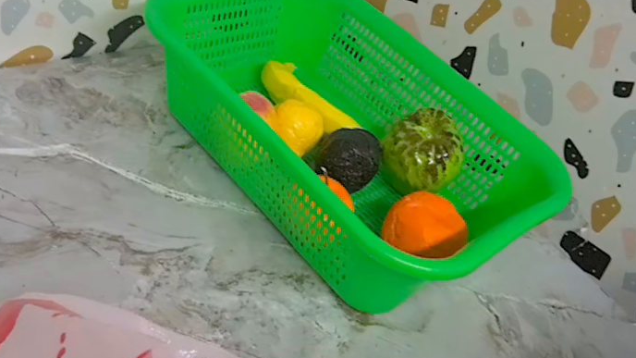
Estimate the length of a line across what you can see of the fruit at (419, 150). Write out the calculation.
True span ~ 7.3 cm
Edge pixels: (383, 152), (463, 149)
Apparent span = sqrt((463 - 383)**2 + (152 - 149)**2) = 80 px
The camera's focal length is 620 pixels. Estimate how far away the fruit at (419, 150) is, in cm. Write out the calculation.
Depth = focal length * true span / apparent span = 620 * 7.3 / 80 = 56.6 cm
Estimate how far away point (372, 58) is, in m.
0.669
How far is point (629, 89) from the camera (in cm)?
62.1
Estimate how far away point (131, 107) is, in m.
0.616
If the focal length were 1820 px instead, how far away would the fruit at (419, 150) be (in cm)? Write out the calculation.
Depth = focal length * true span / apparent span = 1820 * 7.3 / 80 = 166.1 cm
